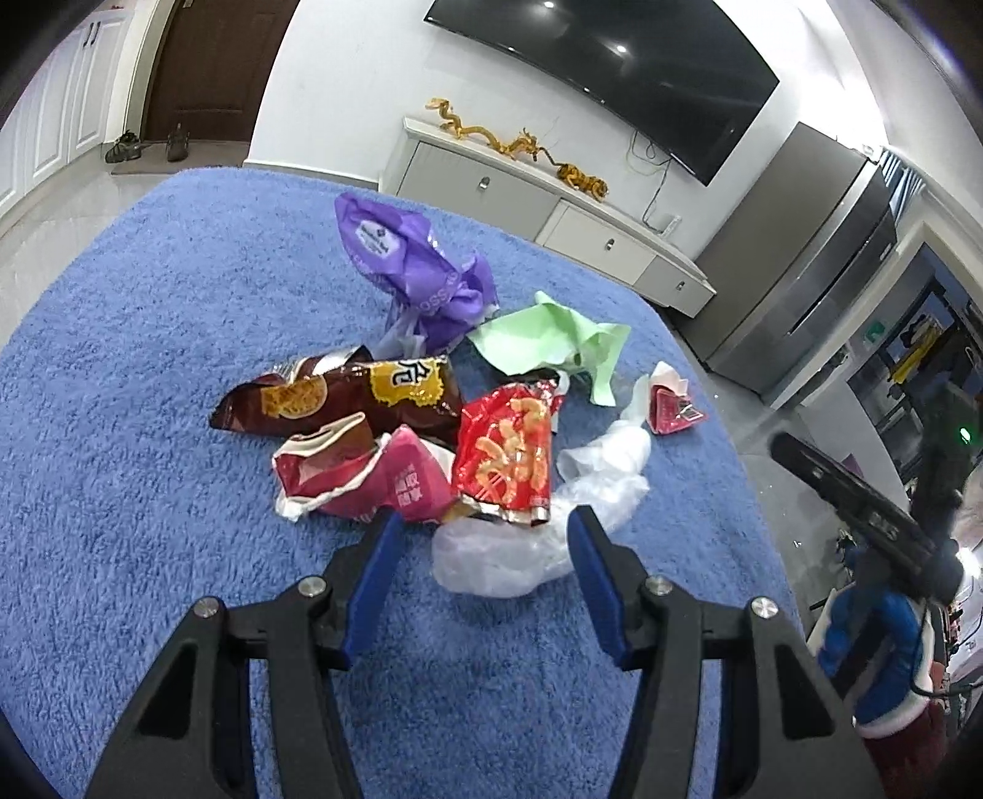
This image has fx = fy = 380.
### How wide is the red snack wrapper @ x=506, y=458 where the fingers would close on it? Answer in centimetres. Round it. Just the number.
3

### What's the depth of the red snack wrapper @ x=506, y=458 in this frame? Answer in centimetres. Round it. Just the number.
13

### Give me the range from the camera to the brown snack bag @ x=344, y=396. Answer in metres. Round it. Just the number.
0.13

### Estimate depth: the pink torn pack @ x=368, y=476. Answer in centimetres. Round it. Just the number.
12

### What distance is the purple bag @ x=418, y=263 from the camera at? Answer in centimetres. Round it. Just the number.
15

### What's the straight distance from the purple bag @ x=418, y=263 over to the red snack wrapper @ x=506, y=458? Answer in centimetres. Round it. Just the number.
9

